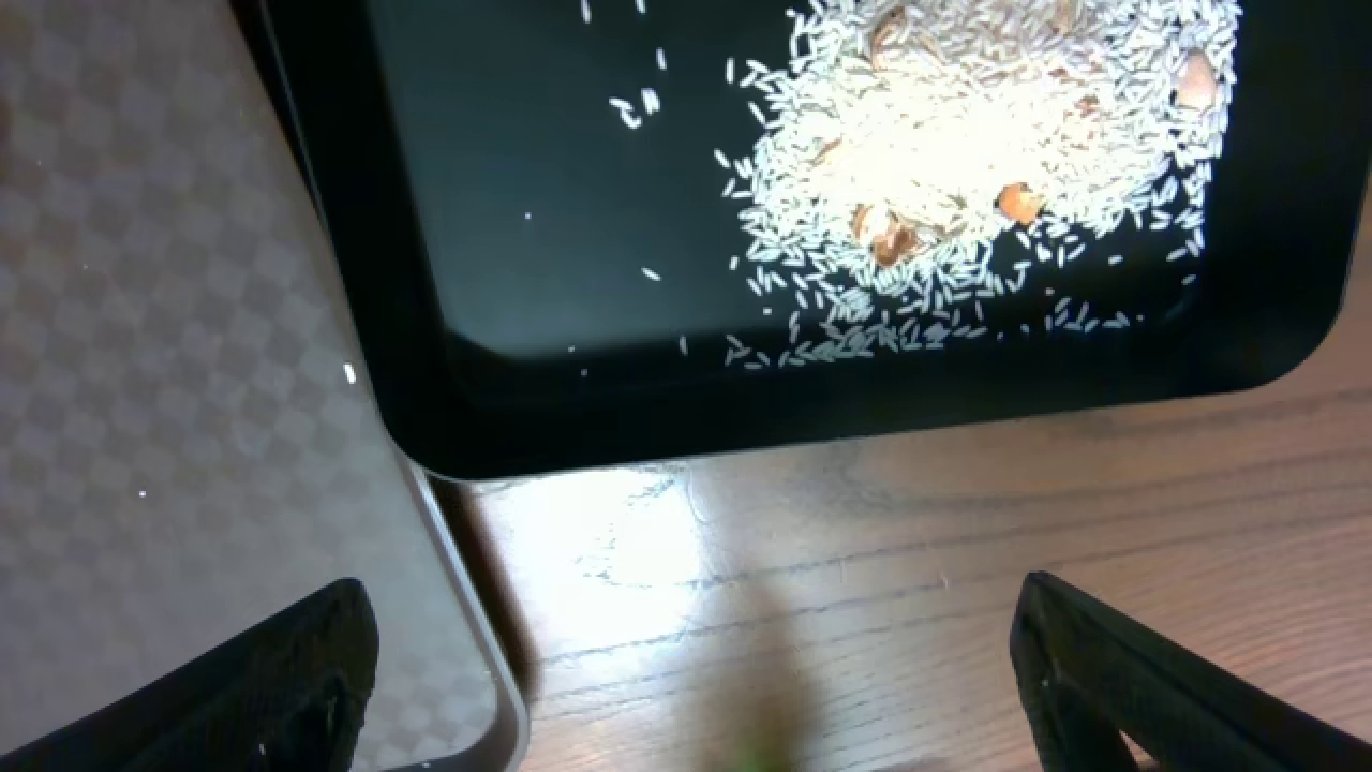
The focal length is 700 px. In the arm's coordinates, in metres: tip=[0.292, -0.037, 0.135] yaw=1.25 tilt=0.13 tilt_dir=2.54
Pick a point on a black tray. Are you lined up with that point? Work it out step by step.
Black tray: at (440, 84)
Where the gripper would land: (666, 358)
Offset right in the picture ≈ -0.067 m
Offset up in the picture ≈ 0.084 m
Picture right, in the arm's axes = (cos(yaw), sin(yaw)) = (cos(1.25), sin(1.25)) = (0.315, 0.949)
Picture up, in the arm's axes = (-sin(yaw), cos(yaw)) = (-0.949, 0.315)
Move = offset right × picture right + offset up × picture up = -0.067 × (0.315, 0.949) + 0.084 × (-0.949, 0.315) = (-0.101, -0.037) m
Target = tip + move = (0.292, -0.037) + (-0.101, -0.037) = (0.191, -0.074) m
Distance to move = √((-0.101)² + (-0.037)²) = 0.108 m
Lined up (within 0.02 m)? 0.108 ≥ 0.02, so no
